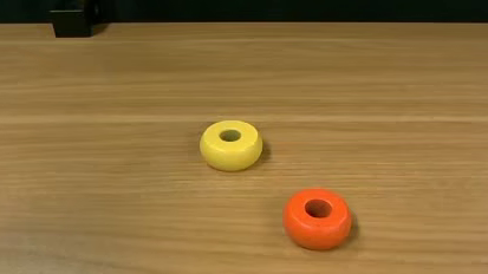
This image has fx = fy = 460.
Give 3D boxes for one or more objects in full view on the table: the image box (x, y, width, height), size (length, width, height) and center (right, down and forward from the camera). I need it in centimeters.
- red ring: [284, 189, 67, 61]; [3.9, 3.8, 2.2]; [4.5, 5.7, 29.5] cm

